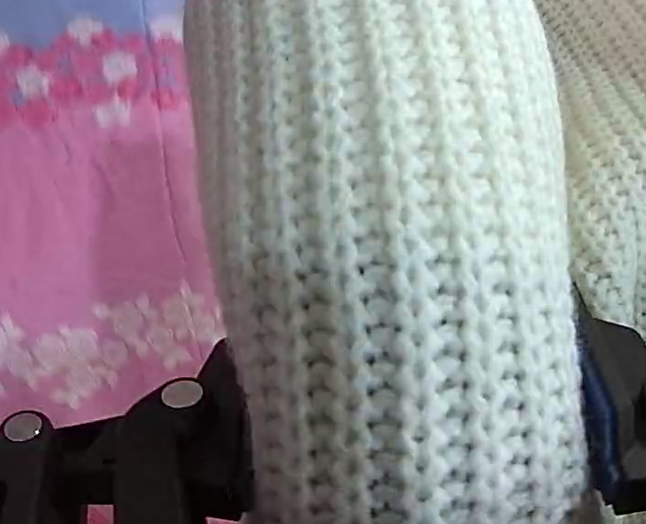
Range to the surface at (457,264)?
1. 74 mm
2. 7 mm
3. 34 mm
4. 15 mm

1

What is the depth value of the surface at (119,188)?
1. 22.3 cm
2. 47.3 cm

2

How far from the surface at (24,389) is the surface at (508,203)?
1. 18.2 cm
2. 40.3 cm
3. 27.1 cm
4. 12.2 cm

2

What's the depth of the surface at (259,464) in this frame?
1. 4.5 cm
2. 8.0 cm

2

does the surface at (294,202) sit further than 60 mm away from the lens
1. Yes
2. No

1

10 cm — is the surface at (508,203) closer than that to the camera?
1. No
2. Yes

2

